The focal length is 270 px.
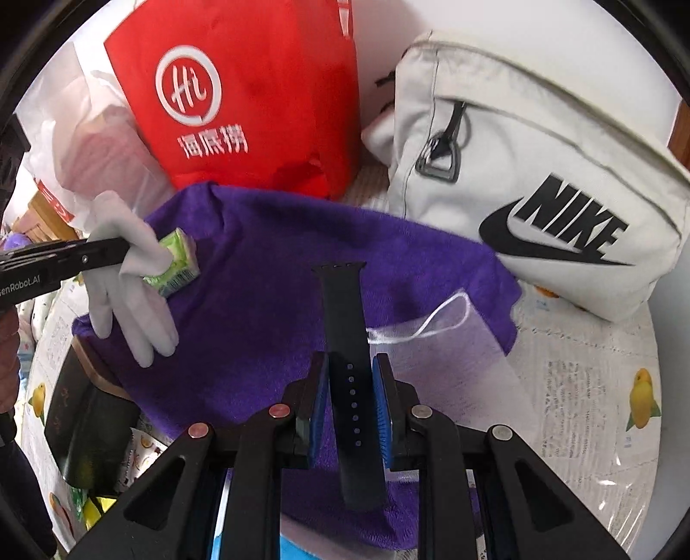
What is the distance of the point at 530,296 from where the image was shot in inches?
7.53

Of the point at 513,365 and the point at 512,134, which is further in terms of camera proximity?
the point at 513,365

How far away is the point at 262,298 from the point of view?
207mm

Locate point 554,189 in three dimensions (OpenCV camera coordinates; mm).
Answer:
(137, -69, 129)

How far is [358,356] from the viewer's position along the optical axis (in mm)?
123

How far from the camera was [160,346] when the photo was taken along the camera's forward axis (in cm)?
14.8

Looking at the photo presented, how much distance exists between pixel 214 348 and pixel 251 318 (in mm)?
39

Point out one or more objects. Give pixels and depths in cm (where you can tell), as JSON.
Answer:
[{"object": "black watch strap", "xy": [345, 310], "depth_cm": 13.5}, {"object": "red paper bag", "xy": [242, 99], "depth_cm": 15.3}, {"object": "dark box", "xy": [86, 427]}, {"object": "cream Nike bag", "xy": [539, 172], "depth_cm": 12.9}, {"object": "purple towel", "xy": [268, 276], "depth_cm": 21.7}, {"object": "green tissue pack", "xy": [177, 263]}]

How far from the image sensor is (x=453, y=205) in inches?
6.95

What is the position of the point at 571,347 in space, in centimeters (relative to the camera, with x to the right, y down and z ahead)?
(18.7, 4.6, 16.3)

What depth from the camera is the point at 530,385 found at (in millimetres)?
155

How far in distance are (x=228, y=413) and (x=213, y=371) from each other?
36mm

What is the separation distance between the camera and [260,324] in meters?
0.195

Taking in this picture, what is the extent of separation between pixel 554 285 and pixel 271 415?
22.2 cm

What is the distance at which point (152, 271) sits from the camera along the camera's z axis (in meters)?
0.136

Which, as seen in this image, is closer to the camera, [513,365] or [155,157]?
[513,365]

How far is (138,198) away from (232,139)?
0.608 ft

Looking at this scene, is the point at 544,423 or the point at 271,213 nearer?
the point at 544,423
